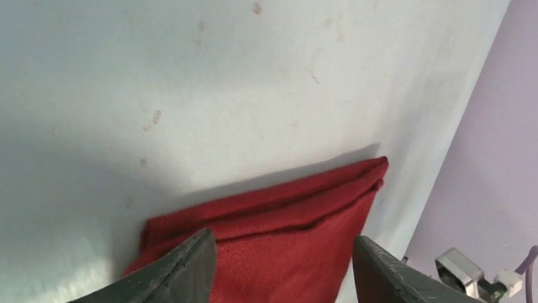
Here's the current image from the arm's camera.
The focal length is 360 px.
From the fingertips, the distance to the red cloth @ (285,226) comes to 0.063 m.
